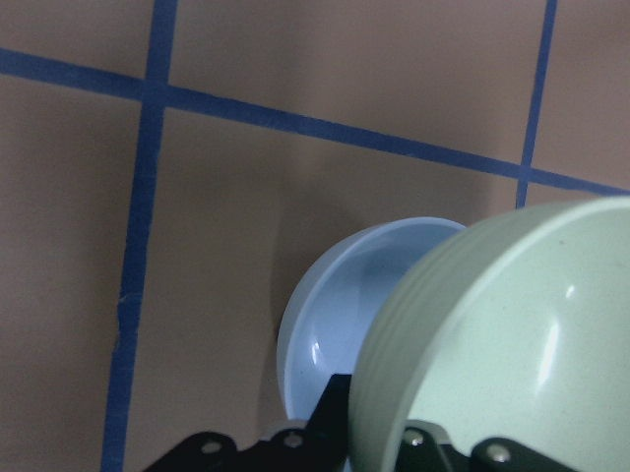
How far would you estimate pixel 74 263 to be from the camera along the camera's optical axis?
20.0 cm

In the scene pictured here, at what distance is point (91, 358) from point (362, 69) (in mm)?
199

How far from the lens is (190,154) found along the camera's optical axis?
0.215 metres

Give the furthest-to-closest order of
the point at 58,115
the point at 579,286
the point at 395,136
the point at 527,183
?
the point at 527,183
the point at 395,136
the point at 58,115
the point at 579,286

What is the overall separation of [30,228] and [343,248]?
132 mm

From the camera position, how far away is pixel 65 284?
199mm

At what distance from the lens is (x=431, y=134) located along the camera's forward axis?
0.273 m

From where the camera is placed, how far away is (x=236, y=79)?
22.0 cm

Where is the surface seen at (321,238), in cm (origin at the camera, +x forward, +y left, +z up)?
(24.9, -0.2, 0.0)

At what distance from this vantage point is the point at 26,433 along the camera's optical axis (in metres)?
0.199

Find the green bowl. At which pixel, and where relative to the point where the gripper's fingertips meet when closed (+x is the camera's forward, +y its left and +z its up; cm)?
(512, 344), offset (1.1, -6.0, 1.7)

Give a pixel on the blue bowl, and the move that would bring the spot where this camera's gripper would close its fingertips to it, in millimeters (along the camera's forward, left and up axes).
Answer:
(340,315), offset (89, 0, 15)

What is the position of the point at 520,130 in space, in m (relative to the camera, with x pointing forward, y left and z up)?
(0.304, -0.135, 0.072)

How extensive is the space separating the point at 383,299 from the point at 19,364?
17.8 cm

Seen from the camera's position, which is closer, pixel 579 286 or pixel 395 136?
pixel 579 286

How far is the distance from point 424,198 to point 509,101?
0.090 meters

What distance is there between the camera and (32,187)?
189 mm

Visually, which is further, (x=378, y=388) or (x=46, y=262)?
(x=46, y=262)

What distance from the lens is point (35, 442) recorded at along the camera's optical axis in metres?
0.201
